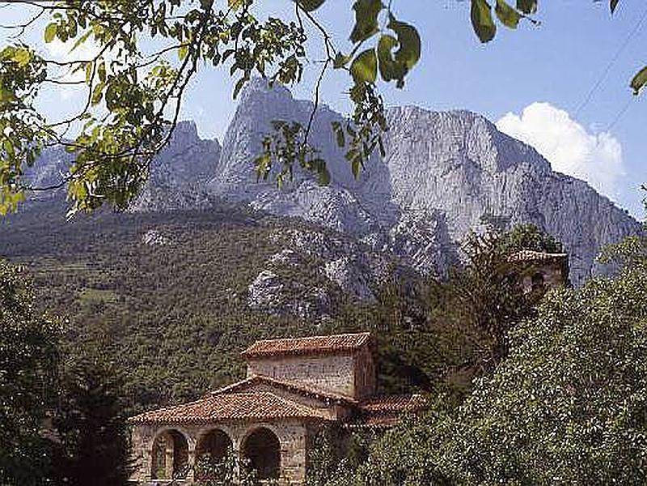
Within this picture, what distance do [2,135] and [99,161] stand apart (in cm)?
38

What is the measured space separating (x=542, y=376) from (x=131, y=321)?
134ft

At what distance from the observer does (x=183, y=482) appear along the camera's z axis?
20672 mm

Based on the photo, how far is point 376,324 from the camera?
32.5 metres

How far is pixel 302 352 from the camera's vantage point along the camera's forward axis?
23.7 metres

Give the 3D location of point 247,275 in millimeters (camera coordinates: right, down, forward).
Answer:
(-5469, 2344, 55875)

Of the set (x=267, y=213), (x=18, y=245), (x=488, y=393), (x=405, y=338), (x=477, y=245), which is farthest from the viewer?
(x=267, y=213)

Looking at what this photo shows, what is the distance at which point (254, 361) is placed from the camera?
969 inches

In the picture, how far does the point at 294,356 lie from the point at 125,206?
70.3 feet

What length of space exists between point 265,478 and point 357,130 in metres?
21.1

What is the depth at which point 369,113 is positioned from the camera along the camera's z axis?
2.91 meters

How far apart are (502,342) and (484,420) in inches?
273

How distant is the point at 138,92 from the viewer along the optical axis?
283 cm

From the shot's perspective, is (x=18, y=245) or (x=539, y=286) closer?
(x=539, y=286)

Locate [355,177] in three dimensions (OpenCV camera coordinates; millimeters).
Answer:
(100, -204, 2443)

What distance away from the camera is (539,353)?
36.3 feet

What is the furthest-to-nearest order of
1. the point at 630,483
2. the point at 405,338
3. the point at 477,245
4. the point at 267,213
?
1. the point at 267,213
2. the point at 405,338
3. the point at 477,245
4. the point at 630,483

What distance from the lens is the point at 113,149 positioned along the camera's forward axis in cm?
282

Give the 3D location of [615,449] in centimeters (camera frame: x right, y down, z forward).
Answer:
(343, 242, 918)

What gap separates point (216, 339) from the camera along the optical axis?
149 ft

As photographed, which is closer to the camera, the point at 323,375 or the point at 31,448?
the point at 31,448

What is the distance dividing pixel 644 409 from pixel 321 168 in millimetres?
8366

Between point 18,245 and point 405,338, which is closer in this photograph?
point 405,338
